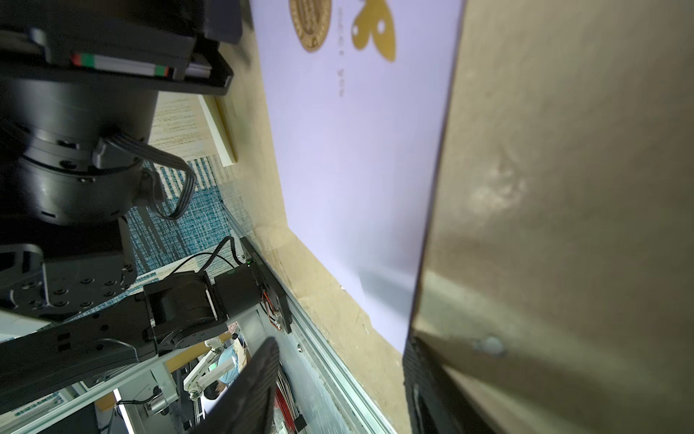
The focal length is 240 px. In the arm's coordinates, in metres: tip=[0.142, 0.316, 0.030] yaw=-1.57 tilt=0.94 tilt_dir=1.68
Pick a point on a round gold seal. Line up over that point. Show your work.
Round gold seal: pixel (307, 24)
Where the gripper would land: (387, 320)
Error right in the image ≈ -0.048 m
Error up in the image ≈ 0.100 m
Image right, in the arm's axes = (cos(yaw), sin(yaw)) = (cos(-1.57), sin(-1.57)) = (0.001, -1.000)
Image up, in the arm's axes = (-sin(yaw), cos(yaw)) = (1.000, 0.001)
Move = error right · image right + error up · image up = -0.048 · (0.001, -1.000) + 0.100 · (1.000, 0.001) = (0.100, 0.048) m
Goal = tip + move = (0.142, 0.316) + (0.100, 0.048) = (0.242, 0.364) m
Distance to move = √(0.100² + 0.048²) = 0.111 m
Lined up before moving (within 0.02 m)? 0.111 ≥ 0.02, so no
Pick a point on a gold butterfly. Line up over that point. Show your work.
Gold butterfly: pixel (374, 18)
Where the gripper would land: (387, 320)
Error right in the image ≈ -0.014 m
Error up in the image ≈ 0.100 m
Image right, in the arm's axes = (cos(yaw), sin(yaw)) = (cos(-1.57), sin(-1.57)) = (0.001, -1.000)
Image up, in the arm's axes = (-sin(yaw), cos(yaw)) = (1.000, 0.001)
Move = error right · image right + error up · image up = -0.014 · (0.001, -1.000) + 0.100 · (1.000, 0.001) = (0.100, 0.014) m
Goal = tip + move = (0.142, 0.316) + (0.100, 0.014) = (0.242, 0.330) m
Distance to move = √(0.100² + 0.014²) = 0.101 m
Lined up before moving (within 0.02 m)? 0.101 ≥ 0.02, so no
